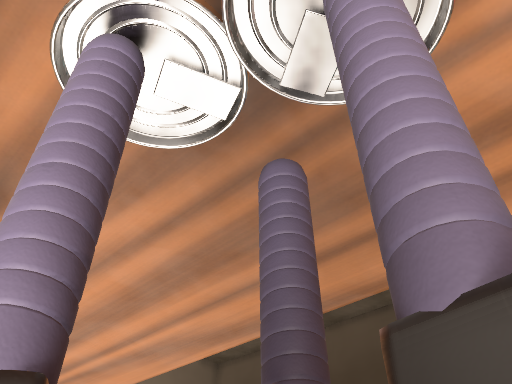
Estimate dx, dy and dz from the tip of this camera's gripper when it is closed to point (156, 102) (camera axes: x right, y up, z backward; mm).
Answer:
(-30, -6, -9)

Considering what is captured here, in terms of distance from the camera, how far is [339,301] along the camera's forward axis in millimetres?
350

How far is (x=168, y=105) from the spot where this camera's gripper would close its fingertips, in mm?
29

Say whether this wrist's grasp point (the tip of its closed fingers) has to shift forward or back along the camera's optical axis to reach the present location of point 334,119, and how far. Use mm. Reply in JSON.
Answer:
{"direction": "forward", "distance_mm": 81}

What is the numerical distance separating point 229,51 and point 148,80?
2.8 centimetres

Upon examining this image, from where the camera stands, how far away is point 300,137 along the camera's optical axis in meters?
0.227

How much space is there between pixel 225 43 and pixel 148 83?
28 mm

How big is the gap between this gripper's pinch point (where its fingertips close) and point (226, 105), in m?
0.012

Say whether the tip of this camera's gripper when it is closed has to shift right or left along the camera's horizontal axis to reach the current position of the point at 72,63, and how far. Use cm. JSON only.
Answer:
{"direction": "left", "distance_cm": 5.3}

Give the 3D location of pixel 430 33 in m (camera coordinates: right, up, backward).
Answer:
(0.046, 0.042, -0.121)

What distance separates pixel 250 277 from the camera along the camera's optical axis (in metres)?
0.332

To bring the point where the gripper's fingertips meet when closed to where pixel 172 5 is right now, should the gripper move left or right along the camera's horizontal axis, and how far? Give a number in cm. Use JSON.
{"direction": "left", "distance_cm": 2.0}

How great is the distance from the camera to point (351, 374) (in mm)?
1944

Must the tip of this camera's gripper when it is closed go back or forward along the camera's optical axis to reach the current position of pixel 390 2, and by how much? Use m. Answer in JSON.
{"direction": "back", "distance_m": 0.046}

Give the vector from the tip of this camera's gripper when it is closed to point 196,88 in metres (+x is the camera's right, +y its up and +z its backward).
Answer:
(-0.016, -0.003, -0.002)

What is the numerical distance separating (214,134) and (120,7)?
47mm

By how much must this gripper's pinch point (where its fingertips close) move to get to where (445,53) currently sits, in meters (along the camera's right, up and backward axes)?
(0.079, 0.022, -0.051)

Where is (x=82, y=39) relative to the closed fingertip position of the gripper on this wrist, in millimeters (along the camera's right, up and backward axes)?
(-48, 9, 7)

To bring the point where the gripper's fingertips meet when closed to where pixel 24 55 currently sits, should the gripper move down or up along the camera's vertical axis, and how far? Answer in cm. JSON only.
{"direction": "up", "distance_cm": 2.6}

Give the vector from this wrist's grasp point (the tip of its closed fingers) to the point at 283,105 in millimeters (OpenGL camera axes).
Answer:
(14, 6, -76)
